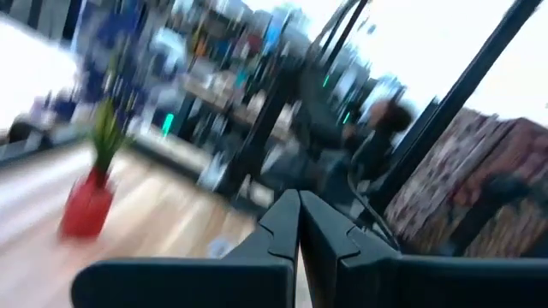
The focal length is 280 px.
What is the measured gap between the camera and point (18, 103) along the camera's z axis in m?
0.684

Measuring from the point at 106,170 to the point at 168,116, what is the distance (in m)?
1.753

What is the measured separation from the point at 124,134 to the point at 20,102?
55.1cm

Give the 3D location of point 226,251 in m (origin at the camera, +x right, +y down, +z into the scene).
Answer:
(-0.106, 0.202, 0.593)

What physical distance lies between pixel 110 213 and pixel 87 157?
189 millimetres

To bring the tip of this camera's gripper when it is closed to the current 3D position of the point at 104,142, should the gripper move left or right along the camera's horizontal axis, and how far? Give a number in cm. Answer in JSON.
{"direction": "left", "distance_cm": 24.6}

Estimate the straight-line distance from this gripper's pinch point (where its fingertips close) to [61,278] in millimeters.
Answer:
440

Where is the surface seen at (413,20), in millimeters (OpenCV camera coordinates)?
(1489, -1475, 2963)

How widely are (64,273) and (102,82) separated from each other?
0.277m

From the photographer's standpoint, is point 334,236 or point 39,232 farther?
point 39,232

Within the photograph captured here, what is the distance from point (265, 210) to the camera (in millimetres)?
779

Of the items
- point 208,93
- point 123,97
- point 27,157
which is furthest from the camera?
point 208,93

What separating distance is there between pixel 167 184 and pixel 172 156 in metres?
0.141

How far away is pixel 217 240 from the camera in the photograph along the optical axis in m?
0.607

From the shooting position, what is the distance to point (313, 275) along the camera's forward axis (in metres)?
0.081

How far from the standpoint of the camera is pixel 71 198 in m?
0.415

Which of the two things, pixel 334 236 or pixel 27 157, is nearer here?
pixel 334 236

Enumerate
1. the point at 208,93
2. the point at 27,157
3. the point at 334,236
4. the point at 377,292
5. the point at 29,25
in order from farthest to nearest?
the point at 29,25, the point at 208,93, the point at 27,157, the point at 334,236, the point at 377,292

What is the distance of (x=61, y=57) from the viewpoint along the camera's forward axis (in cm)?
106.1

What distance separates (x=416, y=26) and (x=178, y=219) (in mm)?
3316

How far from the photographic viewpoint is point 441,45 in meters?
2.956

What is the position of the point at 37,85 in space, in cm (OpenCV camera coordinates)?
(-69.3, -20.5, 79.5)

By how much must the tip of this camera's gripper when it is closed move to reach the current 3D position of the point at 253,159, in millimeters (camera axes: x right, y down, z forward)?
(-66, -12, 598)

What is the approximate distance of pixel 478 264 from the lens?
0.035m

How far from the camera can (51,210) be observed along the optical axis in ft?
1.533

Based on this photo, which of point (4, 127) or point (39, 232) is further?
point (4, 127)

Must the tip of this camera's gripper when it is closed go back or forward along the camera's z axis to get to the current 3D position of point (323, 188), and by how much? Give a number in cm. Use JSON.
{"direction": "forward", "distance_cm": 28.1}
